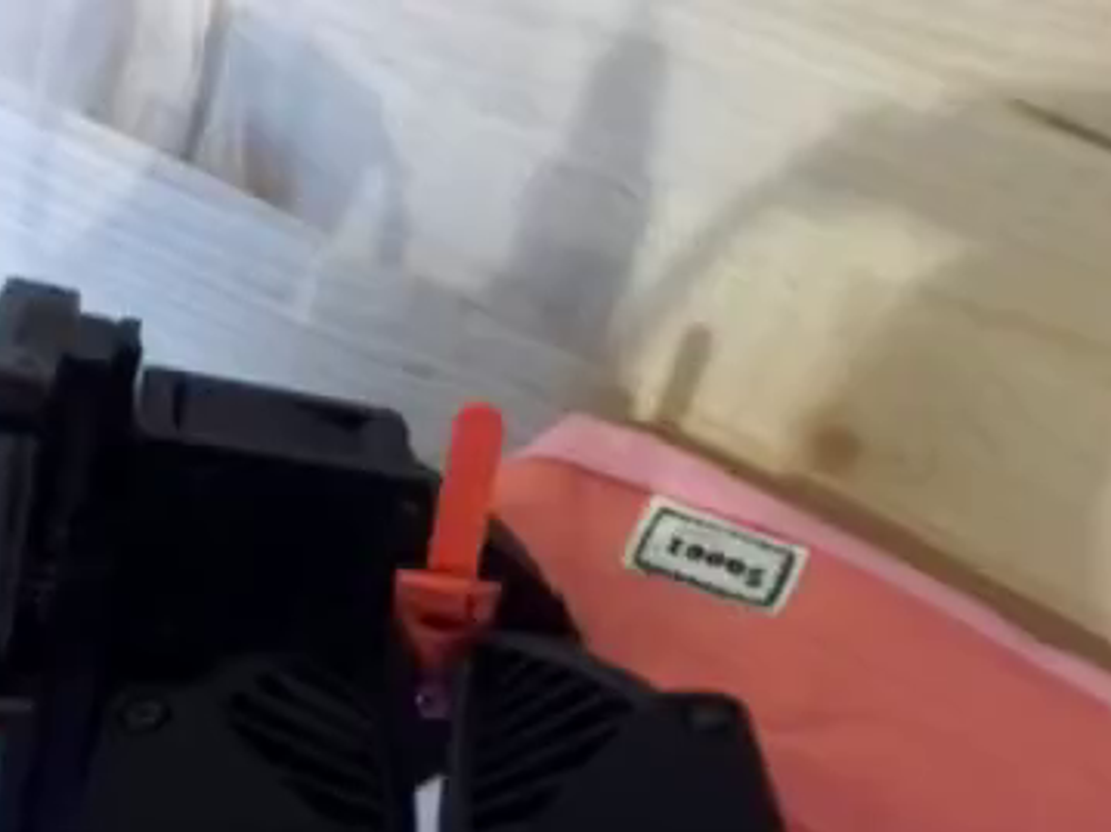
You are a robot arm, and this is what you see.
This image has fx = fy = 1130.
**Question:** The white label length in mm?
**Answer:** 38mm

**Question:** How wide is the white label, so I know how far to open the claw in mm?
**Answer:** 18mm

